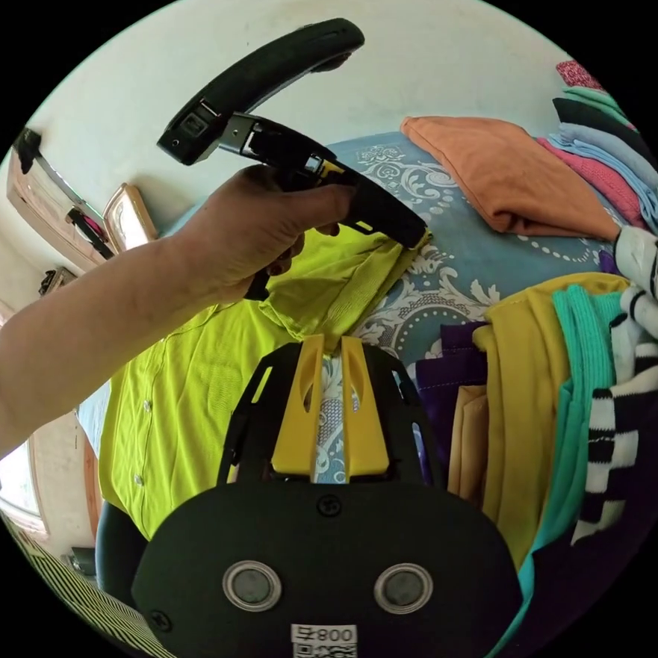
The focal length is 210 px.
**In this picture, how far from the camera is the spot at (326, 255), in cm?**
It's 27.5 cm away.

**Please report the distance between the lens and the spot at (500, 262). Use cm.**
Its depth is about 18.9 cm.

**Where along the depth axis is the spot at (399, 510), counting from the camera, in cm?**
That's 3.9 cm.

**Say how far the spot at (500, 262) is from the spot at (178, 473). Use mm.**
About 503 mm apart.

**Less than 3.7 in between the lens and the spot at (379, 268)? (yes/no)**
No

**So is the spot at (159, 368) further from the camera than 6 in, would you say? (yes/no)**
Yes

